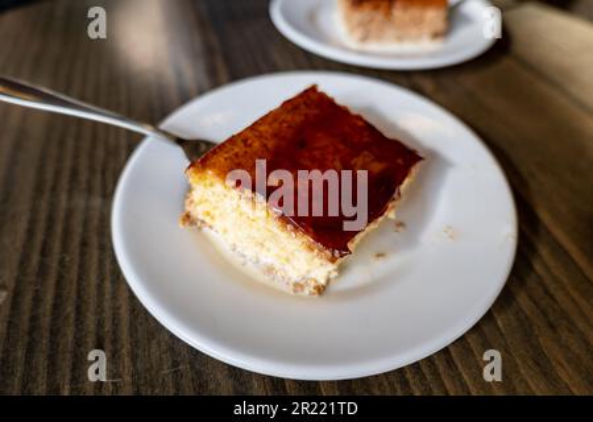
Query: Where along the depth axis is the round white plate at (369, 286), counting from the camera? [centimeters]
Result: 25 centimeters
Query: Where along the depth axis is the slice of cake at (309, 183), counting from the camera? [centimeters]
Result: 24 centimeters
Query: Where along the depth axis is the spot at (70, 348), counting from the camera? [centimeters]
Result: 23 centimeters
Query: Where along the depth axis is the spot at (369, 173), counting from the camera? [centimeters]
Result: 26 centimeters
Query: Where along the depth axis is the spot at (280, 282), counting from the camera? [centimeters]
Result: 25 centimeters
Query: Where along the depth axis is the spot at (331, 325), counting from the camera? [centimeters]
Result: 23 centimeters
